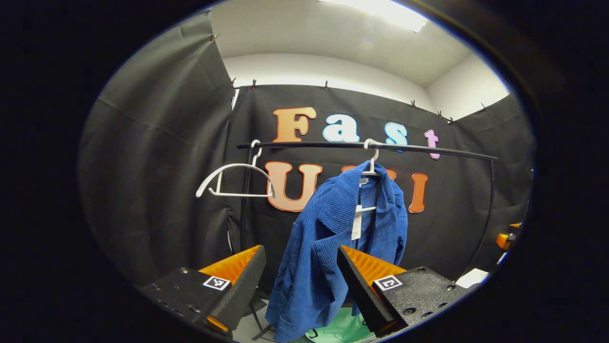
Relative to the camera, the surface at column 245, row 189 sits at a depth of 43.9 centimetres.
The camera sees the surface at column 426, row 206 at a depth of 82.9 centimetres.
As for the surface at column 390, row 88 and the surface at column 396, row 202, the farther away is the surface at column 390, row 88.
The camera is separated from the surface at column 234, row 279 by 7.1 centimetres.
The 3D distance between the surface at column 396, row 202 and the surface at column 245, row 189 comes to 45.5 centimetres.
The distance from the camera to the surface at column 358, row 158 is 85.8 centimetres.
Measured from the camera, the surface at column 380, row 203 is 34.4 centimetres away.
